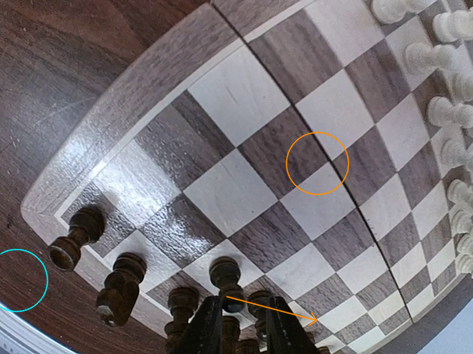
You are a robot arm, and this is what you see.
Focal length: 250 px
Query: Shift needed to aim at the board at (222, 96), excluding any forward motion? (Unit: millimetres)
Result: Left by 9 millimetres; up by 77 millimetres.
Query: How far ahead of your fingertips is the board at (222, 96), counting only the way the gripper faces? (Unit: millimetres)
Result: 36 millimetres.
